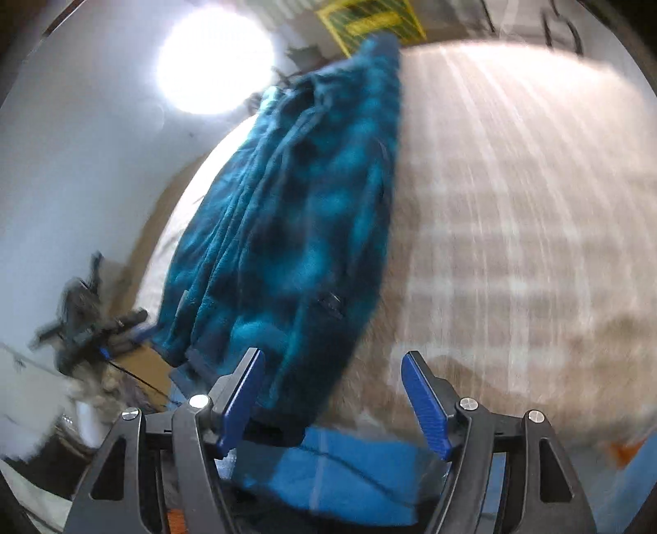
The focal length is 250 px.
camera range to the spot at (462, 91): 22.3 cm.
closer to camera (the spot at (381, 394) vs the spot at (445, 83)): The spot at (381, 394).
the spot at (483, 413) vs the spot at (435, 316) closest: The spot at (483, 413).
